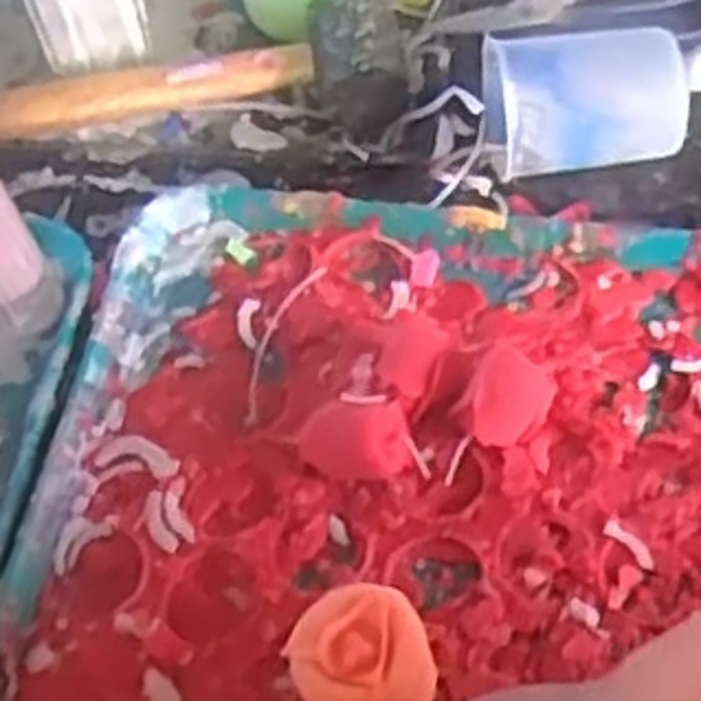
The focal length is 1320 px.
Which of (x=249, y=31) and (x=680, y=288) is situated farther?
(x=249, y=31)

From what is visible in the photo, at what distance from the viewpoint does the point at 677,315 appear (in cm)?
63.9

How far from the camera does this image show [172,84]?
2.312 ft

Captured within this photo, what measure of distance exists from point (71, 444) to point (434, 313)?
18.4cm

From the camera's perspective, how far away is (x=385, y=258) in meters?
0.673

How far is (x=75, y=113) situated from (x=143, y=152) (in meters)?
0.041

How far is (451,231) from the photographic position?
2.170 feet

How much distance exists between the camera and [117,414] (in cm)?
63.8

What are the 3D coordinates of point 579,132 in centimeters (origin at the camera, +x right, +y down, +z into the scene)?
(11.4, -10.9, 65.2)

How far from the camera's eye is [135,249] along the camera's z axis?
0.666 meters

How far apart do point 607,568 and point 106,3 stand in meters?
0.390

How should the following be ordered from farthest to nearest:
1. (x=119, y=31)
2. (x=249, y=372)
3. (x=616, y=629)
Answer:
(x=119, y=31) > (x=249, y=372) > (x=616, y=629)

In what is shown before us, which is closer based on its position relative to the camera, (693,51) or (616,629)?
(616,629)

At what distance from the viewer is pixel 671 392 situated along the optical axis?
2.025ft

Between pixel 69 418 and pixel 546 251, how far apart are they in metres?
0.244

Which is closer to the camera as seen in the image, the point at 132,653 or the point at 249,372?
the point at 132,653

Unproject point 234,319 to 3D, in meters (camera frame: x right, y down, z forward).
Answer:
(-0.057, -0.015, 0.653)

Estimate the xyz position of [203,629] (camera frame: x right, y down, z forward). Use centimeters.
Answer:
(-6.2, 11.9, 57.9)

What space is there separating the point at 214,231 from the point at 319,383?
0.359ft

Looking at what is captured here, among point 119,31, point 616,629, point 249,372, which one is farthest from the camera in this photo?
point 119,31

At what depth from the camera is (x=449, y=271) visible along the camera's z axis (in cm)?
66.6

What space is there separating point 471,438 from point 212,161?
0.725 ft

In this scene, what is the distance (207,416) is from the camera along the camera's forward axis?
2.063 feet
